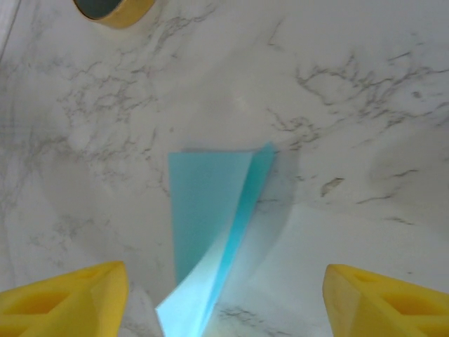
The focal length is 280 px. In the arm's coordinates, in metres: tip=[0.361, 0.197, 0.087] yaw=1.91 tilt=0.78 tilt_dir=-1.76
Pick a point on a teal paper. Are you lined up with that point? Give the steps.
Teal paper: at (215, 186)
Where the gripper would land if it went straight down: (314, 230)
Gap right in the picture ≈ -0.068 m
Gap up in the picture ≈ 0.019 m
Picture right, in the arm's axes = (cos(yaw), sin(yaw)) = (cos(1.91), sin(1.91)) = (-0.333, 0.943)
Picture up, in the arm's axes = (-sin(yaw), cos(yaw)) = (-0.943, -0.333)
Move = gap right × picture right + gap up × picture up = -0.068 × (-0.333, 0.943) + 0.019 × (-0.943, -0.333) = (0.005, -0.070) m
New position = tip + move = (0.361, 0.197) + (0.005, -0.070) = (0.366, 0.127) m
Distance to move = √(0.005² + (-0.070)²) = 0.070 m
Lined up (within 0.02 m)? 0.070 ≥ 0.02, so no
